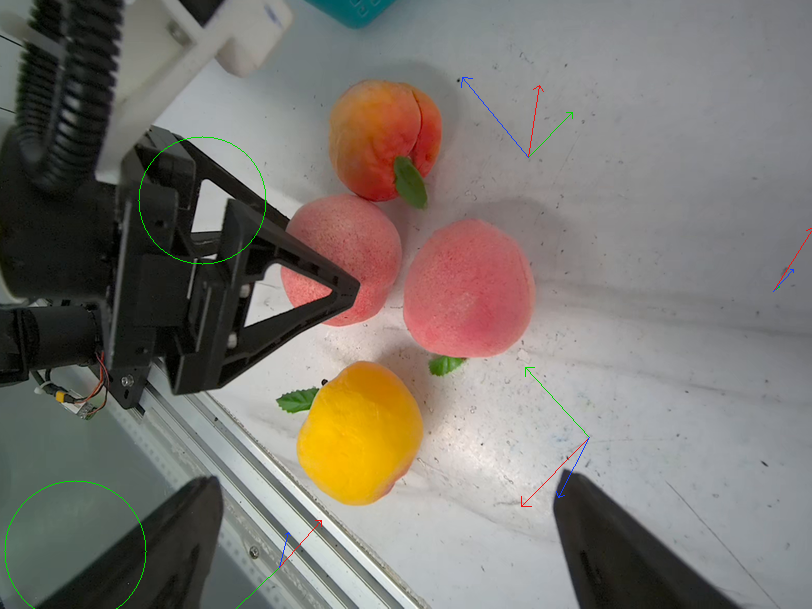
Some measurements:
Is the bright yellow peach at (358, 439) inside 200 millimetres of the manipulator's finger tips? Yes
